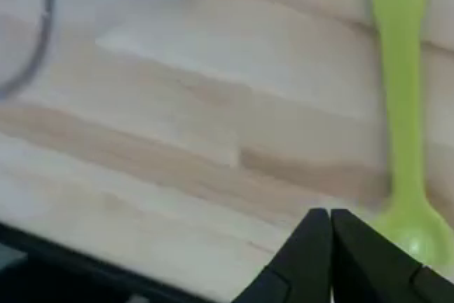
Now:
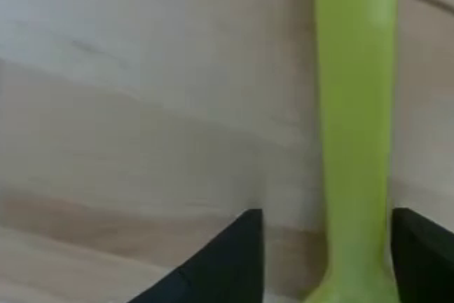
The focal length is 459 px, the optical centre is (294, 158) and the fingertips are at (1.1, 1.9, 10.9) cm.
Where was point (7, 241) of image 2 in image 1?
[245, 176]
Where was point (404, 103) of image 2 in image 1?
[437, 101]
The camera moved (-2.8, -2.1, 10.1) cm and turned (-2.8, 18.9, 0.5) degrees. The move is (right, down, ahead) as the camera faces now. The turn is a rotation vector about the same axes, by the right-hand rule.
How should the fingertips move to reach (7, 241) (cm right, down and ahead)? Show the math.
In image 1: (245, 176)
Lens distortion: small
Without the rotation = (245, 176) rotated by (2.8, -18.9, -0.5) degrees = (80, 155)
Parallax in y = 155 - 241 = -86 px
Pixels from centre = 155 - 158 = -3 px
Depth = (focal length · move down - pixels from centre · move ahead) / parallax = (459 · (-2.1) - (-3) · 10.1) / (-86) = (-963.9 - (-30.3)) / (-86) = -933.6 / (-86) = 10.9 cm
Right of the camera = (x - centre x) · depth / focal length = (7 - 294) · 10.9 / 459 = -6.8 cm
Down from the camera = (y - centre y) · depth / focal length = (241 - 158) · 10.9 / 459 = 2.0 cm
Offset = (right, down, depth) - fingertips = (-6.8, 2.0, 10.9) - (1.1, 1.9, 10.9) = (-7.9, 0.1, 0.0) cm
Between the fingers? no
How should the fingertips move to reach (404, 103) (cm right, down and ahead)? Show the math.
In image 1: (437, 101)
Lens distortion: small
Without the rotation = (437, 101) rotated by (2.8, -18.9, -0.5) degrees = (281, 80)
Parallax in x = 281 - 404 = -123 px
Pixels from centre = 281 - 294 = -13 px
Depth = (focal length · move right - pixels from centre · move ahead) / parallax = (459 · (-2.8) - (-13) · 10.1) / (-123) = (-1285.2 - (-131.3)) / (-123) = -1153.9 / (-123) = 9.4 cm
Right of the camera = (x - centre x) · depth / focal length = (404 - 294) · 9.4 / 459 = 2.3 cm
Down from the camera = (y - centre y) · depth / focal length = (103 - 158) · 9.4 / 459 = -1.1 cm
Offset = (right, down, depth) - fingertips = (2.3, -1.1, 9.4) - (1.1, 1.9, 10.9) = (1.2, -3.0, -1.5) cm
Between the fingers? no
